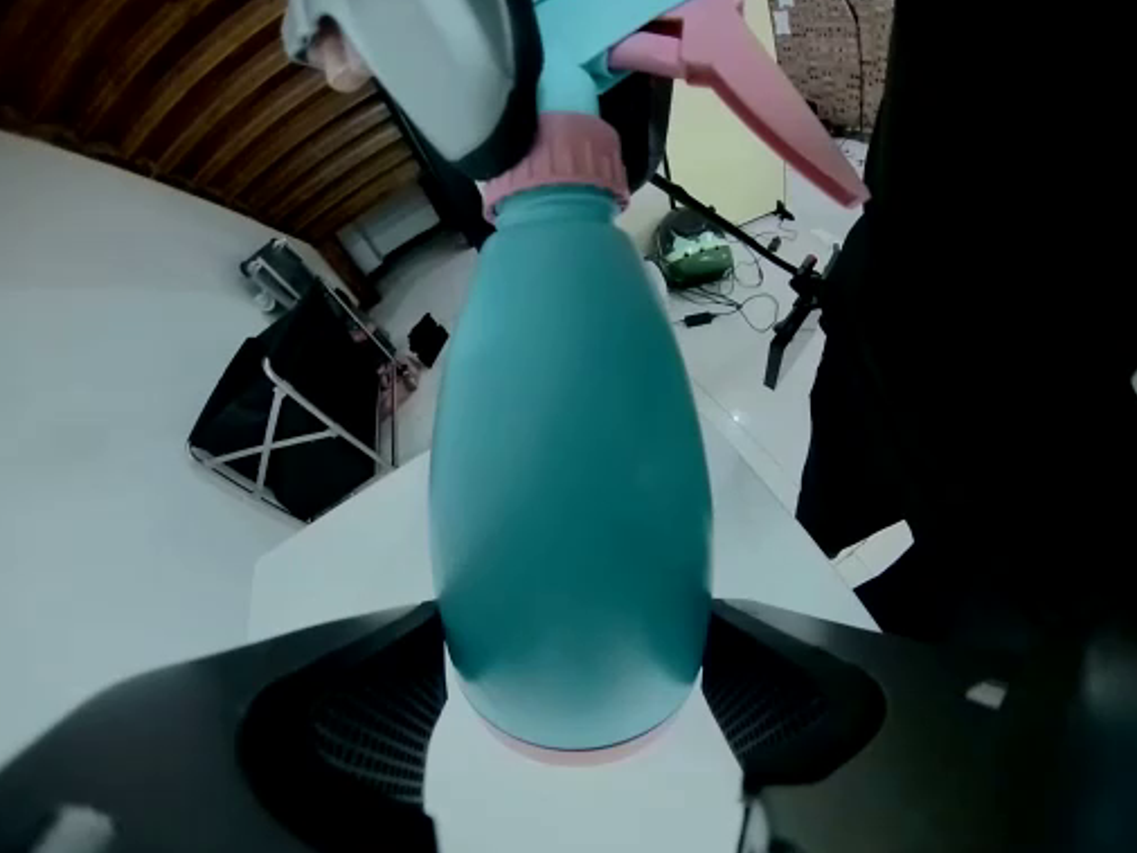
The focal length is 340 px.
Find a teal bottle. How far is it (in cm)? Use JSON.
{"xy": [568, 467], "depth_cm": 5.4}
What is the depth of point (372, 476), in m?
1.217
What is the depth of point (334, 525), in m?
0.346
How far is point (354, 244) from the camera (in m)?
2.984
